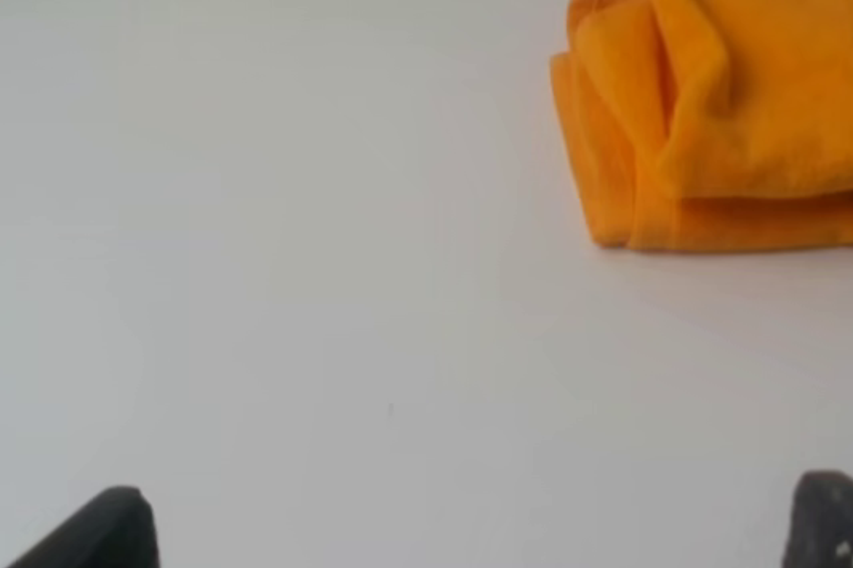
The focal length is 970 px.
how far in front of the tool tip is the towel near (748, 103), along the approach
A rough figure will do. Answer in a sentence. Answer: That'd be 362 millimeters.
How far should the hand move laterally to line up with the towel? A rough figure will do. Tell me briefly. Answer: Close to 149 millimeters right.
